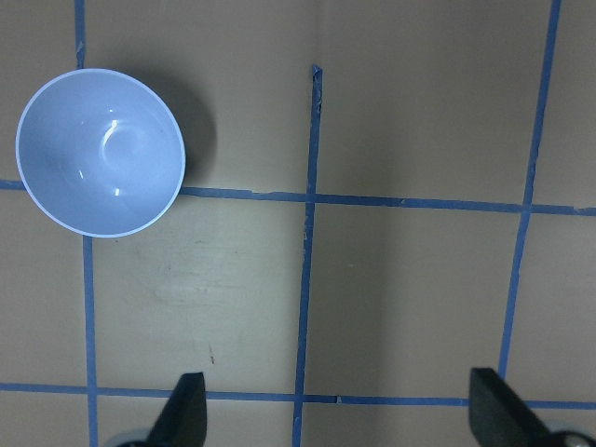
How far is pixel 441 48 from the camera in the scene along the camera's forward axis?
44.8cm

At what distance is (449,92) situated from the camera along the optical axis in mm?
455

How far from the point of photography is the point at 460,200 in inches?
18.72

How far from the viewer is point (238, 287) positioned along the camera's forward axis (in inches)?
19.13

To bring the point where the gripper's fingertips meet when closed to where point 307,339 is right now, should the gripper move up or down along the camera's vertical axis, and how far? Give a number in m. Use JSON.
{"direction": "down", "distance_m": 0.074}

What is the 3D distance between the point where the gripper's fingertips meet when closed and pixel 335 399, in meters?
0.383

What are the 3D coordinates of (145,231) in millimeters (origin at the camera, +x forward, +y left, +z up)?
(473, 169, -7)

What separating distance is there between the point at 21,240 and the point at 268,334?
0.290m

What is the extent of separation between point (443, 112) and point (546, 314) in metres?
0.262

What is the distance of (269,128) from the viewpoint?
457 millimetres

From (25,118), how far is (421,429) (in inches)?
21.10

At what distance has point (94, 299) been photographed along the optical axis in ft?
1.589

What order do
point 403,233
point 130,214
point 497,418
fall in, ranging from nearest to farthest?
point 497,418 → point 130,214 → point 403,233

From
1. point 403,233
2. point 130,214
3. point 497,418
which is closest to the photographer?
point 497,418

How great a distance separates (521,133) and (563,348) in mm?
258

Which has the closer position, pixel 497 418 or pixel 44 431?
pixel 497 418

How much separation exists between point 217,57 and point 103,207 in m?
0.192

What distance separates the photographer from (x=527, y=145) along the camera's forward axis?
466mm

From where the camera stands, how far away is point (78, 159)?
0.439m

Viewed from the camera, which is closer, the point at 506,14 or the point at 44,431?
the point at 506,14

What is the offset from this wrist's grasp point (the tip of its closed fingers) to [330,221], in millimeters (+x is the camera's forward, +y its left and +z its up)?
(315, -20, 62)

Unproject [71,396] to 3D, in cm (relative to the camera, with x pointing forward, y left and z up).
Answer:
(50.3, 26.8, -20.0)

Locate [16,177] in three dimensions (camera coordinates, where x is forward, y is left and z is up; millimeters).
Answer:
(459, 303, 51)

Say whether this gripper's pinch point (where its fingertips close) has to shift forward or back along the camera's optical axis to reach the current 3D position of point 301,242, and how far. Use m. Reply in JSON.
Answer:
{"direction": "forward", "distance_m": 0.319}

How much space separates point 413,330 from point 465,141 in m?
0.220

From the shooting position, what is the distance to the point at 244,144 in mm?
460

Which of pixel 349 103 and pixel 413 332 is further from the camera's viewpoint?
pixel 413 332
